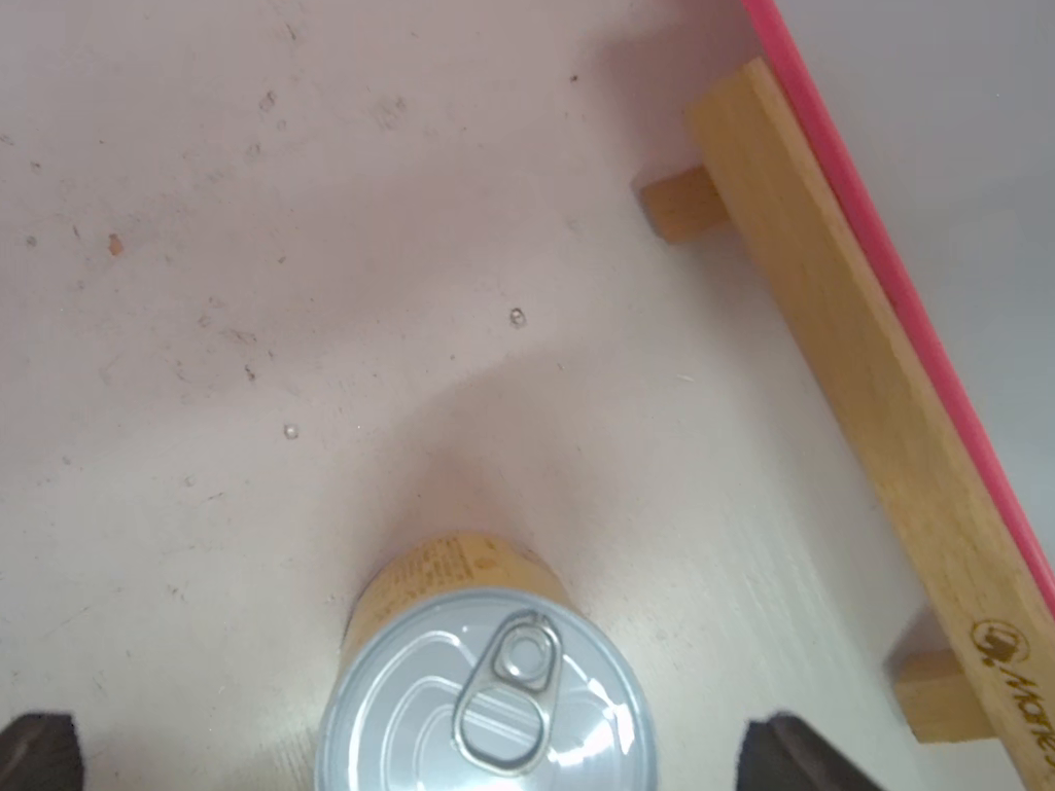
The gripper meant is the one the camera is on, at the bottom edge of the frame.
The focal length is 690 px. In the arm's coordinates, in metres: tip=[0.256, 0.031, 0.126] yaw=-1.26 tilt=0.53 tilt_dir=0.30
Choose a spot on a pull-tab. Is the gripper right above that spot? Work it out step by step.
Pull-tab: at (513, 684)
Where the gripper would land: (428, 624)
Offset right in the image ≈ 0.019 m
Offset up in the image ≈ -0.011 m
Image right, in the arm's axes = (cos(yaw), sin(yaw)) = (cos(-1.26), sin(-1.26)) = (0.306, -0.952)
Image up, in the arm's axes = (-sin(yaw), cos(yaw)) = (0.952, 0.306)
Move = offset right × image right + offset up × image up = 0.019 × (0.306, -0.952) + (-0.011) × (0.952, 0.306) = (-0.005, -0.021) m
New position = tip + move = (0.256, 0.031) + (-0.005, -0.021) = (0.251, 0.010) m
Length of the move = √((-0.005)² + (-0.021)²) = 0.022 m
Lined up (within 0.02 m)? 0.022 ≥ 0.02, so no
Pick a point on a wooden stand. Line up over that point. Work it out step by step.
Wooden stand: at (1007, 688)
Where the gripper would land: (428, 624)
Offset right in the image ≈ 0.135 m
Offset up in the image ≈ -0.013 m
Image right, in the arm's axes = (cos(yaw), sin(yaw)) = (cos(-1.26), sin(-1.26)) = (0.306, -0.952)
Image up, in the arm's axes = (-sin(yaw), cos(yaw)) = (0.952, 0.306)
Move = offset right × image right + offset up × image up = 0.135 × (0.306, -0.952) + (-0.013) × (0.952, 0.306) = (0.029, -0.132) m
New position = tip + move = (0.256, 0.031) + (0.029, -0.132) = (0.285, -0.101) m
Length of the move = √(0.029² + (-0.132)²) = 0.135 m
Already lined up (within 0.02 m)? 0.135 ≥ 0.02, so no
